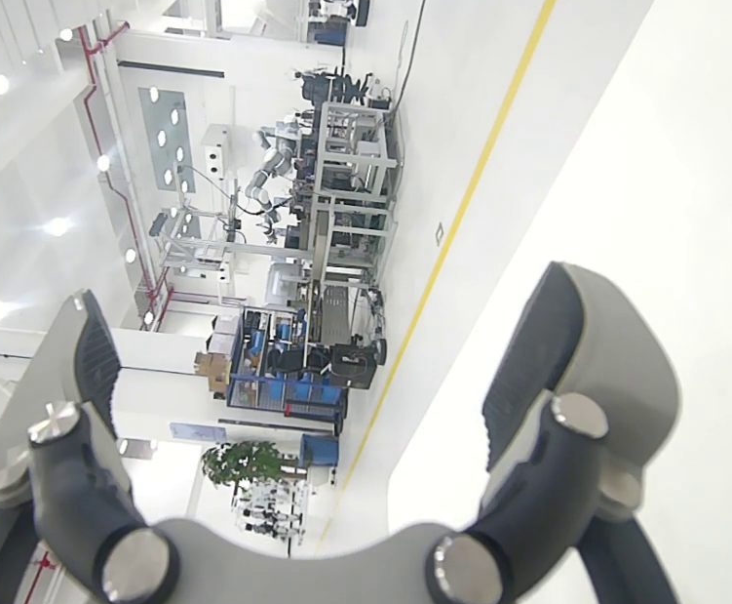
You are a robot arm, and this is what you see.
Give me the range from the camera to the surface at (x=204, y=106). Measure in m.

It's about 5.61 m away.

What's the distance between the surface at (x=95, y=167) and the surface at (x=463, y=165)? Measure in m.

Estimated: 4.98 m.

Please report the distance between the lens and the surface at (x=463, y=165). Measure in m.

2.62 m, roughly.

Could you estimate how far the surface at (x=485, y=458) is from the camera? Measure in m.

Roughly 0.51 m.

